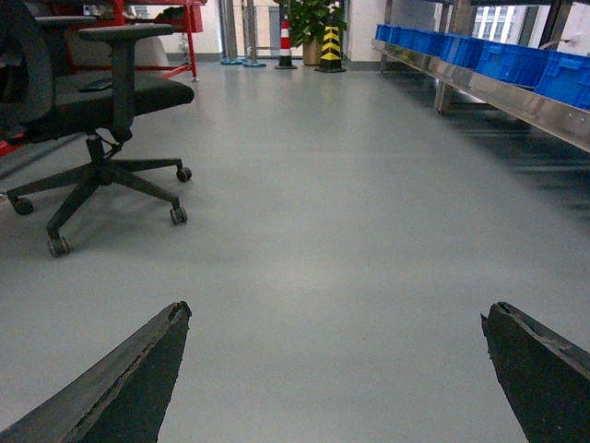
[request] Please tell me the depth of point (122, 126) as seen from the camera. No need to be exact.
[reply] 1.1 m.
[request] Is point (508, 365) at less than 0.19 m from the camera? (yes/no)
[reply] Yes.
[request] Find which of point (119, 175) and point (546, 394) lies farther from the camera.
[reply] Point (119, 175).
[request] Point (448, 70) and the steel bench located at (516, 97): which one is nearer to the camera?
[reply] The steel bench located at (516, 97).
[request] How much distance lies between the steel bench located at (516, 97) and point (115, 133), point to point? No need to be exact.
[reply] 1.6 m.
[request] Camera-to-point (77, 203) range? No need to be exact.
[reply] 1.2 m.
